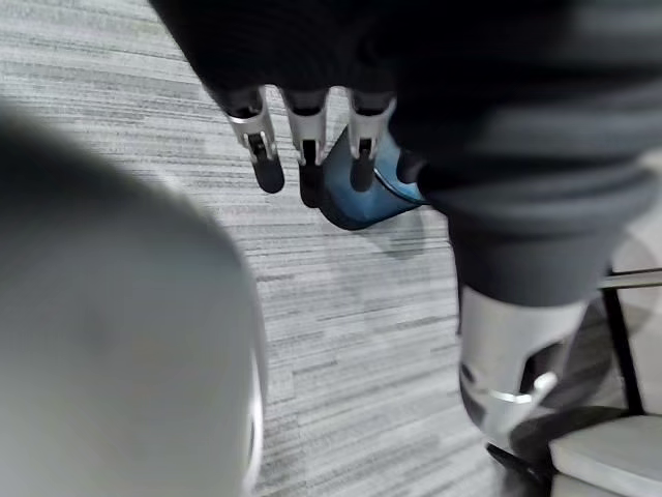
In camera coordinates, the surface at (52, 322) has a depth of 16.6 cm.
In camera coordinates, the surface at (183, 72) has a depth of 60.4 cm.
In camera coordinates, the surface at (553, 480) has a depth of 64.2 cm.
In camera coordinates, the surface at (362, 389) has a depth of 65.5 cm.
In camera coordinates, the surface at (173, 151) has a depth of 57.0 cm.
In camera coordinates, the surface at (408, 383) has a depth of 70.4 cm.
